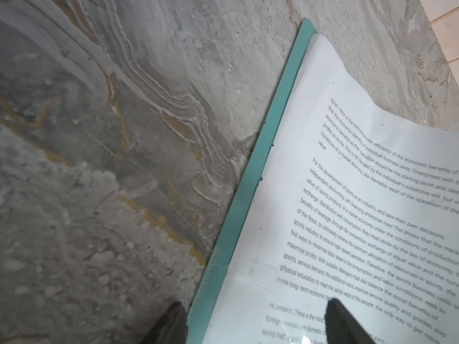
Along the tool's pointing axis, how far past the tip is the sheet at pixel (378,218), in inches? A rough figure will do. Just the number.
4
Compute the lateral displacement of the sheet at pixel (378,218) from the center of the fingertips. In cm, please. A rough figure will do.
right 10
